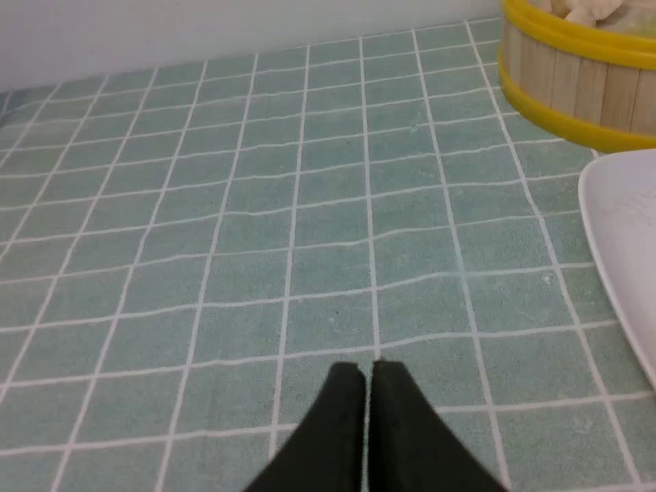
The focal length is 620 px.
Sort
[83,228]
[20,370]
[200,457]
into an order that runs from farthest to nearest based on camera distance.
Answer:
[83,228] → [20,370] → [200,457]

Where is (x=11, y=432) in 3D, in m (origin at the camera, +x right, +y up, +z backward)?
(-0.142, -0.084, -0.284)

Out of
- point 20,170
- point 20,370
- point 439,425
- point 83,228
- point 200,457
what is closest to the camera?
point 439,425

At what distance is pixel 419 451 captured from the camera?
0.268 feet

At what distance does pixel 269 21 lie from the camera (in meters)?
0.550

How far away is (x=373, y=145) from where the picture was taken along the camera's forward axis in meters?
0.414

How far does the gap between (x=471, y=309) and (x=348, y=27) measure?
34.6 cm

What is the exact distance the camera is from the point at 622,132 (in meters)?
0.358

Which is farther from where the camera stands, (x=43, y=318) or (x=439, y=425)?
(x=43, y=318)

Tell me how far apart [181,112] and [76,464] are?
0.980ft

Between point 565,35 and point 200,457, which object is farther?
point 565,35

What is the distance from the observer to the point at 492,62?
1.552ft

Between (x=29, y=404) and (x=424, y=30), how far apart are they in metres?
0.418

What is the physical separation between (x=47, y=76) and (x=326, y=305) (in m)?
0.408

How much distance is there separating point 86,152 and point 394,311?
11.22 inches

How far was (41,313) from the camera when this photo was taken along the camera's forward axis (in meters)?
0.339

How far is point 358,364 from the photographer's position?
281 millimetres

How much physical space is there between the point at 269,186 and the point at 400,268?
0.385 feet

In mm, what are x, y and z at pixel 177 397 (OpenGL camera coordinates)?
(-68, -69, -284)

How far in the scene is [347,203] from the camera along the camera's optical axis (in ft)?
1.219

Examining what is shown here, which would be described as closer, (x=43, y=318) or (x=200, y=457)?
(x=200, y=457)

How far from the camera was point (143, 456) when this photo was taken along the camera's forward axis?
0.264 m

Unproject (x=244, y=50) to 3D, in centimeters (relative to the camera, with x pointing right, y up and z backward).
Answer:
(-7.4, 17.6, -56.3)
